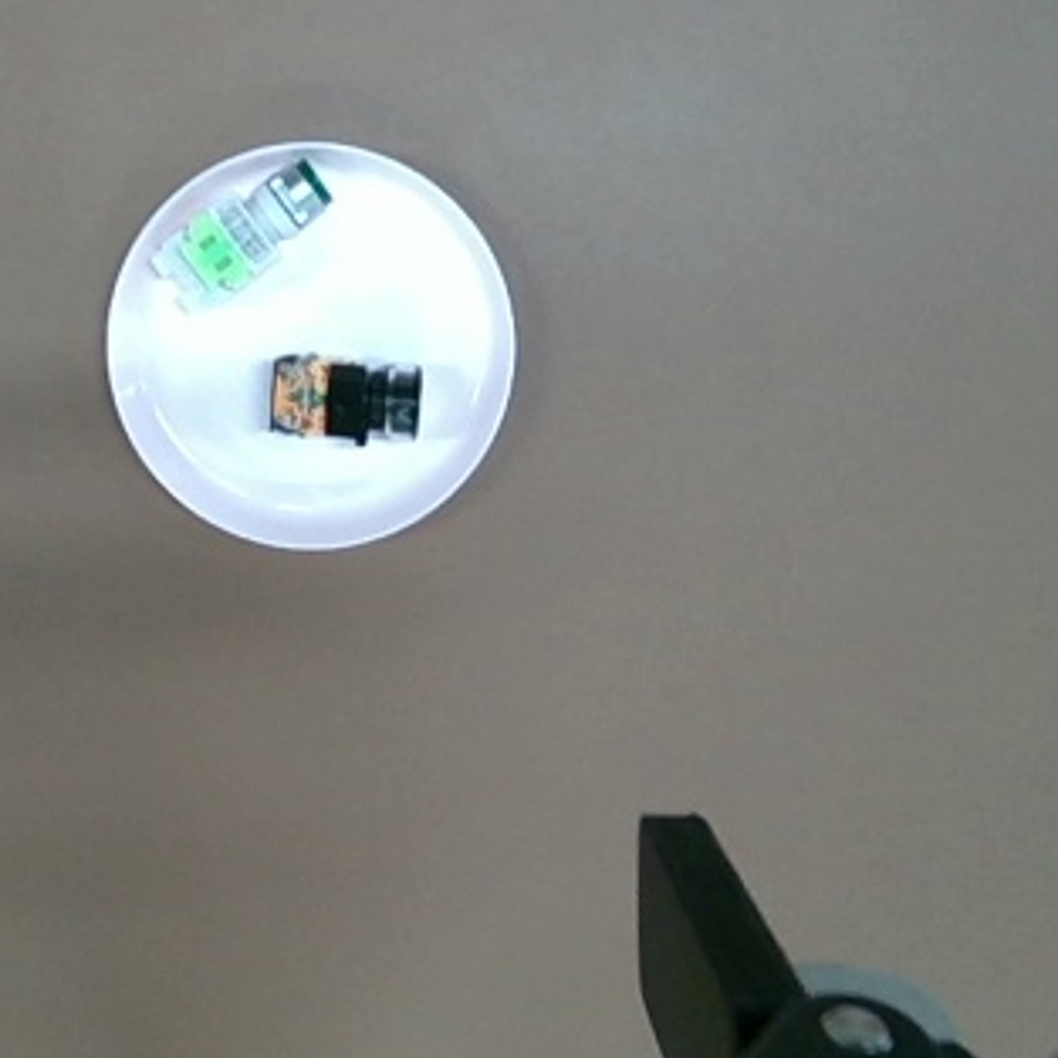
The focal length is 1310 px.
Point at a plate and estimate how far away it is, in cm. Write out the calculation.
Pixel: (393, 278)
Endpoints: (109, 346), (515, 346)
Apparent span = 515 - 109 = 406 px
Real span ≈ 18.5 cm
Depth = focal length · real span / apparent span = 1310 · 18.5 / 406 = 59.7 cm
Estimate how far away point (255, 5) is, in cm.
59.3
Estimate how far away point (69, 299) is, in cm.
61.0
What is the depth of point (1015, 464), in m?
0.604
